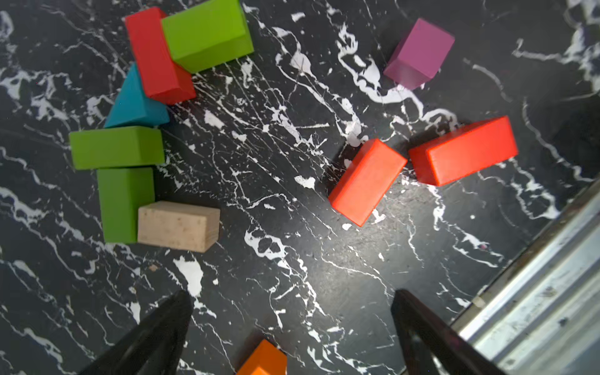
1. The spot at <413, 229> vs the purple cube @ <418, 53>: is the first one farther from the camera?
Yes.
2. Give an estimate of the distance between the spot at <148, 227> and the purple cube @ <418, 53>. Give it in centimeters. Just the number.
24.4
3. Estimate depth: the spot at <394, 133>. Give it in centimeters. Just the number.
18.1
4. What depth would a depth sensor at the camera report for the spot at <180, 240>, in centimeters? Just the number.
17.7
